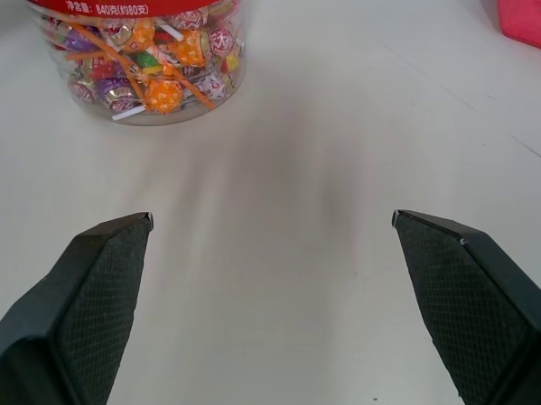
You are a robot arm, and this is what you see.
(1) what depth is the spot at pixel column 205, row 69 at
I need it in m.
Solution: 0.200 m.
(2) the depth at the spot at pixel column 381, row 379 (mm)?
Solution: 143 mm.
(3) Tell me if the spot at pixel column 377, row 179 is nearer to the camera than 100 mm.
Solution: No.
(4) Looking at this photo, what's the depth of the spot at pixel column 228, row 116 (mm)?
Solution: 224 mm.
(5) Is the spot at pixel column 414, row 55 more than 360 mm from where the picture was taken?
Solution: No.
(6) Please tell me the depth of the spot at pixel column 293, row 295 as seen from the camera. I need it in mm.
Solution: 161 mm.
